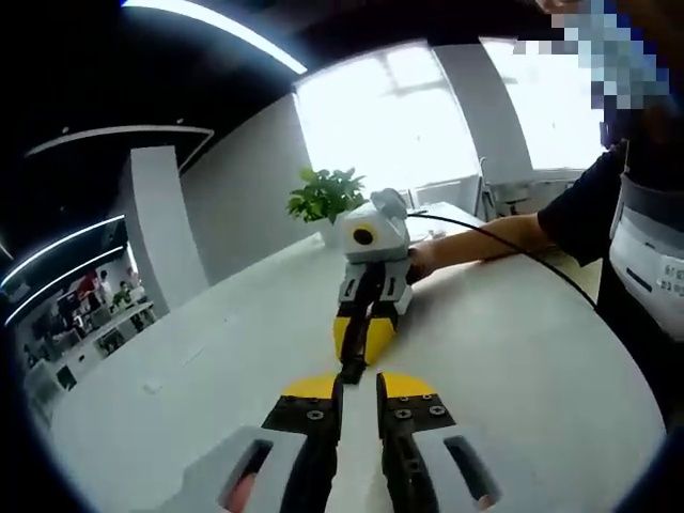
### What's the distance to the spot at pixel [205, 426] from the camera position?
0.16 metres

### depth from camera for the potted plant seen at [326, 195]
0.90 metres

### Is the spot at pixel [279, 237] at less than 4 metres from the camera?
Yes

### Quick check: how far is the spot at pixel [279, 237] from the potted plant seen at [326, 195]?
1.95 metres

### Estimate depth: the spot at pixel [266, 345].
0.32 metres

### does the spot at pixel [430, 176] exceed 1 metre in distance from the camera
Yes

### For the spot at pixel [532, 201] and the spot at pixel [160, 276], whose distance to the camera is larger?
The spot at pixel [160, 276]

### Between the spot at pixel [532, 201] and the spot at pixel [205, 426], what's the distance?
2.41 metres

